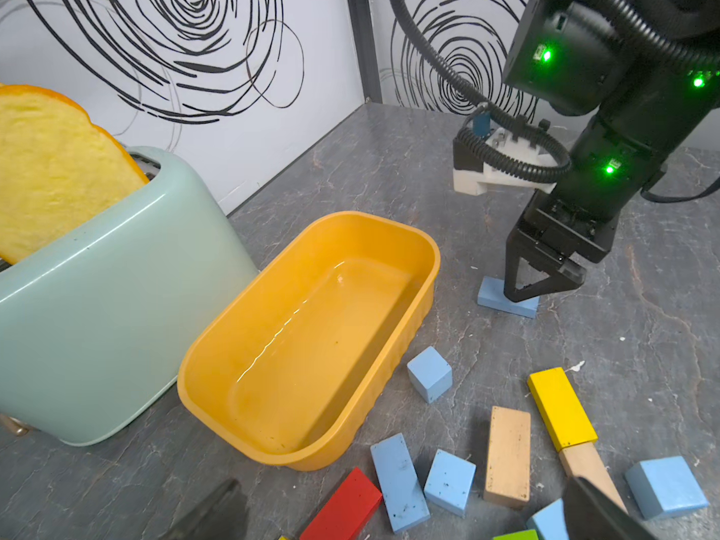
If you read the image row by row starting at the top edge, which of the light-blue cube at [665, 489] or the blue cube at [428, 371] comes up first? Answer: The blue cube
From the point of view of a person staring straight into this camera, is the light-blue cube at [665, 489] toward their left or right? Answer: Left
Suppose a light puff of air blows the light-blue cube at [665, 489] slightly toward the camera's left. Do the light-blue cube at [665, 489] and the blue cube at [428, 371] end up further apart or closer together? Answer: Closer together
